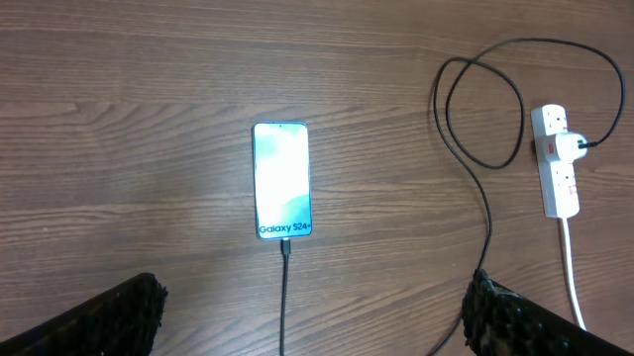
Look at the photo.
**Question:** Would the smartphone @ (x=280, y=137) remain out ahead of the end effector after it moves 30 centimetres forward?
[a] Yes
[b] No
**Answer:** a

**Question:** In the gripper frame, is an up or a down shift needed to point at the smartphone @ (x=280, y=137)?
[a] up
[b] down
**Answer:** b

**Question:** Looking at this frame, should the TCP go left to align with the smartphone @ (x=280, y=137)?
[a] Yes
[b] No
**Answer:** a

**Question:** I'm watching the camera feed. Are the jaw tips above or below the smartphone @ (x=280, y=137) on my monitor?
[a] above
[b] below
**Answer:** b

